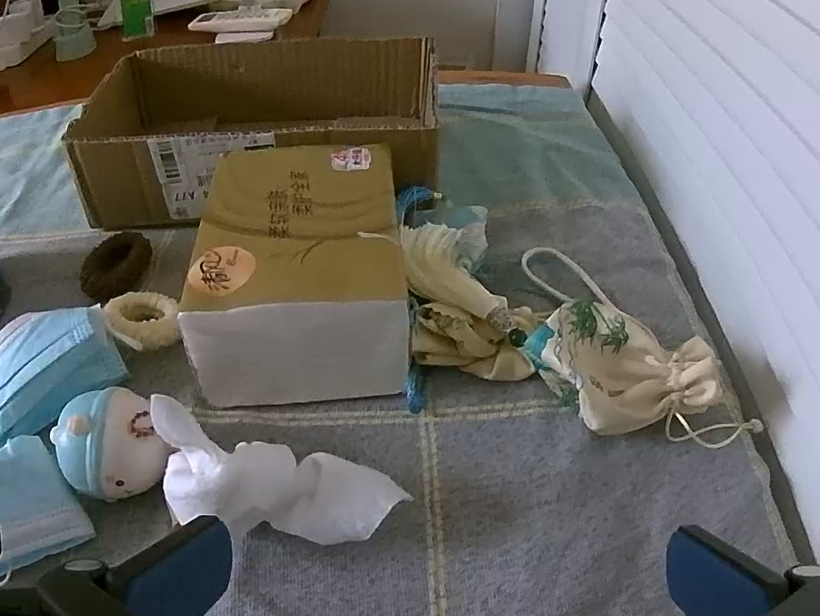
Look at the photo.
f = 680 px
Edge to edge, the tissue pack @ (295, 298) spans 3.7 inches.
The straight-line distance between the tissue pack @ (295, 298) and the brown scrunchie @ (118, 261) is 6.6 inches.
Depth-wise, of the brown scrunchie @ (118, 261) and the tissue pack @ (295, 298), the nearer is the tissue pack.
